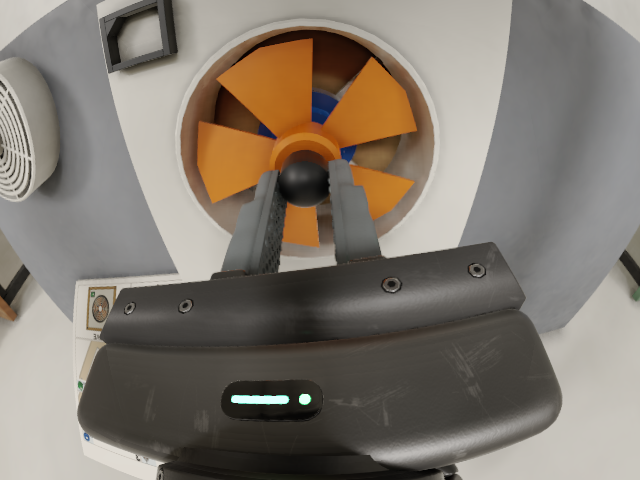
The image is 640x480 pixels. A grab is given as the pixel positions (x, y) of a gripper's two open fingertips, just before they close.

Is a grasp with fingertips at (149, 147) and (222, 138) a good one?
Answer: No

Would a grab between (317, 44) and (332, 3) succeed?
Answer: Yes

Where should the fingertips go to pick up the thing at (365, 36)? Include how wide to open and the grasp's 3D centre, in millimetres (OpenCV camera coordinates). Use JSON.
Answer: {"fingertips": [[326, 3], [333, 52]], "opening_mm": 26, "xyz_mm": [5, -104, 113]}

